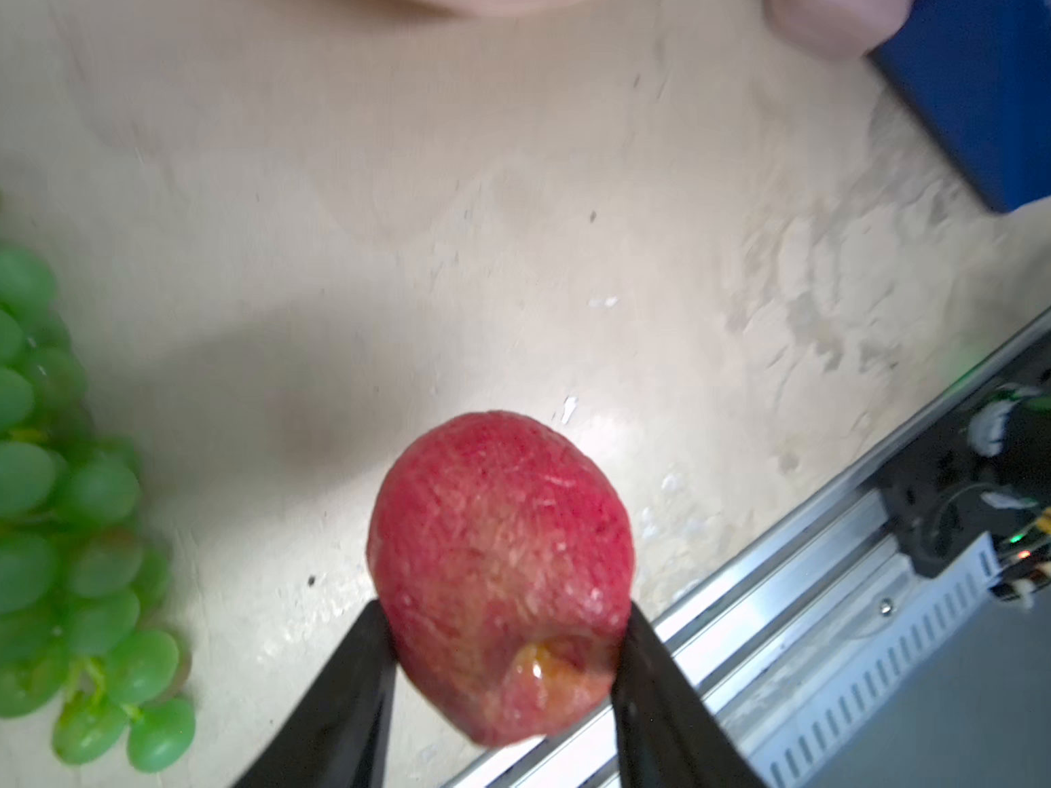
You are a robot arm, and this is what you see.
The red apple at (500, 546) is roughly 4.8 cm across.
